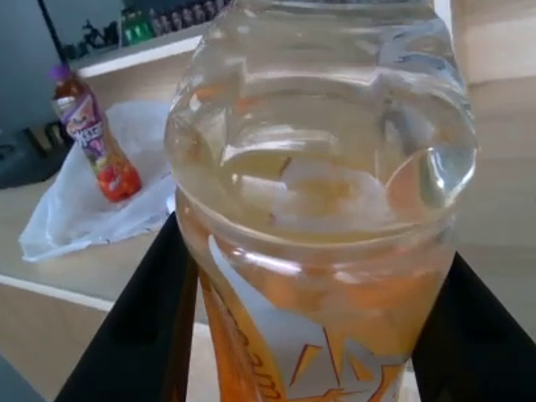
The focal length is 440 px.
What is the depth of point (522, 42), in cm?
55.5
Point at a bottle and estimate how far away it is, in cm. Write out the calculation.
Pixel: (74, 99)
Opposite edges: (75, 141), (105, 124)
Size in the image = sqrt((105 - 75)^2 + (141 - 124)^2) = 34 px
Real size: about 5.2 cm
Distance from the camera = focal length * real size / size in the image = 440 * 5.2 / 34 = 67.3 cm
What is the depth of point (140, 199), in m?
0.584
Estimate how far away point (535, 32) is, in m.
0.542
